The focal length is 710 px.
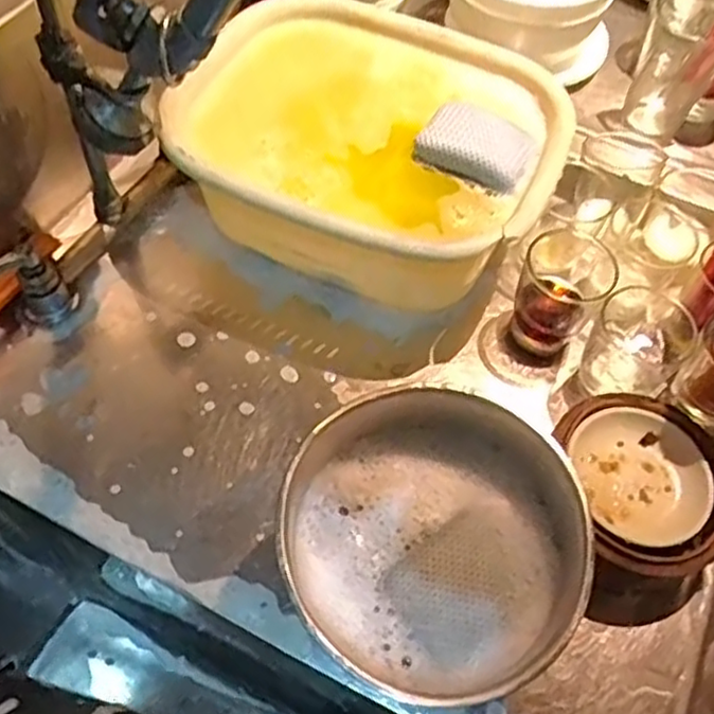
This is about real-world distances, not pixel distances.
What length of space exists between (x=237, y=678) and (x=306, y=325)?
1.463ft

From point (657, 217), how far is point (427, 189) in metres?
0.232

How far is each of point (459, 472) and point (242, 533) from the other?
0.585ft

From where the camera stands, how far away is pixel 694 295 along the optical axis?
2.040 feet

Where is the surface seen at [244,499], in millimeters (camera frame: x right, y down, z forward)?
(-91, 115, 570)

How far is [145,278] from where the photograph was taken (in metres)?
0.691

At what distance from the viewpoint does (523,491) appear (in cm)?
50.5

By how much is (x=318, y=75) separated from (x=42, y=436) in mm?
404

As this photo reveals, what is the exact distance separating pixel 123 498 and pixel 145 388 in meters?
0.099

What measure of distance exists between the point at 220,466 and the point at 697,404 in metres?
0.409

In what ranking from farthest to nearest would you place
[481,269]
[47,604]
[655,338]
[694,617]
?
[47,604]
[481,269]
[655,338]
[694,617]

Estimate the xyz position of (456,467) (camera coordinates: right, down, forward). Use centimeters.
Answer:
(7.3, 8.2, 52.1)

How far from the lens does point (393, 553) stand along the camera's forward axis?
1.605ft

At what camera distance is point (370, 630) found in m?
0.460

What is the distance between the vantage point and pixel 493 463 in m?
0.516

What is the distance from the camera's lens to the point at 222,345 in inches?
25.34

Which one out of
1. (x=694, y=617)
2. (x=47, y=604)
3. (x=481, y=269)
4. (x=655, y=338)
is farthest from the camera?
(x=47, y=604)

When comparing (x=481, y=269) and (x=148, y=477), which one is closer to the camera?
(x=148, y=477)

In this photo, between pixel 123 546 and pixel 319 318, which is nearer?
pixel 123 546

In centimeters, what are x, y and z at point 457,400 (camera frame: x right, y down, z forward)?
(7.0, 3.1, 49.5)

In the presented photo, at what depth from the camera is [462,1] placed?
2.648ft

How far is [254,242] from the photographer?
681 millimetres

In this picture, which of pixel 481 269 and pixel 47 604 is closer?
pixel 481 269
